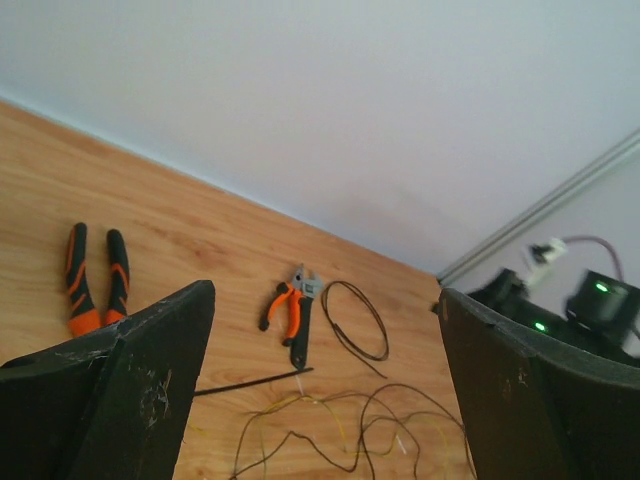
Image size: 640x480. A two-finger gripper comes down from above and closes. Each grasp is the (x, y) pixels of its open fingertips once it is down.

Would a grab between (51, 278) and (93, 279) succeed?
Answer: Yes

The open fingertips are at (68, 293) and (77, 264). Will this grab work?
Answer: No

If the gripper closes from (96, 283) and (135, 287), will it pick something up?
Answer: Yes

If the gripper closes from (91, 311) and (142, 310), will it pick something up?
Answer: No

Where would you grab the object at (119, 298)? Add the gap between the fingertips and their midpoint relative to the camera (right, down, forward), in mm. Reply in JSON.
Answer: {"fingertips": [[97, 275], [133, 280]], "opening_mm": 37, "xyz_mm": [-228, 37, 421]}

